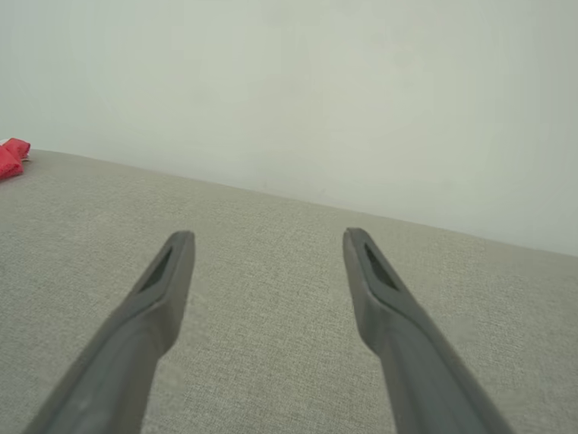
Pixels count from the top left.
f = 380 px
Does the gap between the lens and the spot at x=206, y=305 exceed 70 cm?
no

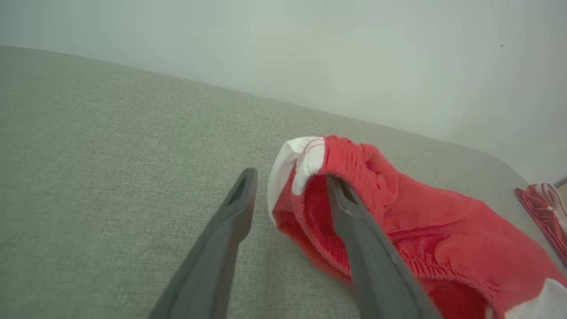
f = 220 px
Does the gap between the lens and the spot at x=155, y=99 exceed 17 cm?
yes

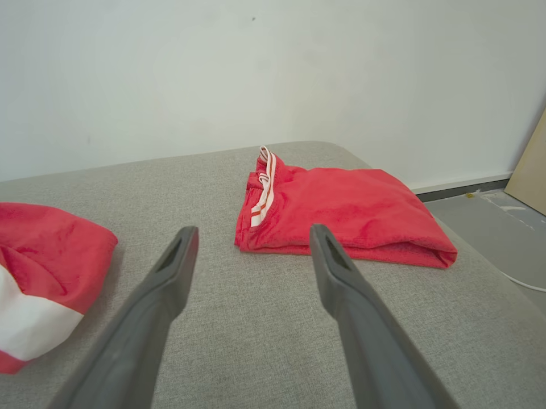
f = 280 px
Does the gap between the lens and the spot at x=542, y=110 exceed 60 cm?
yes

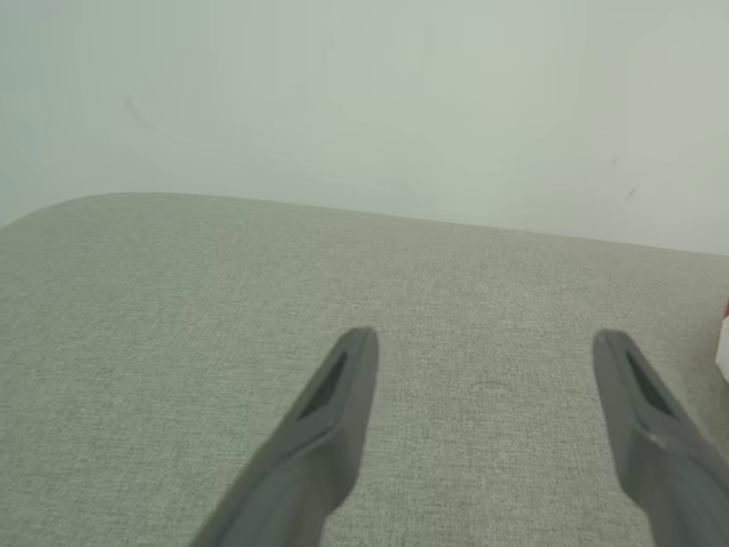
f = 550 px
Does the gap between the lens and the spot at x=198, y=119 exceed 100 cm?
no

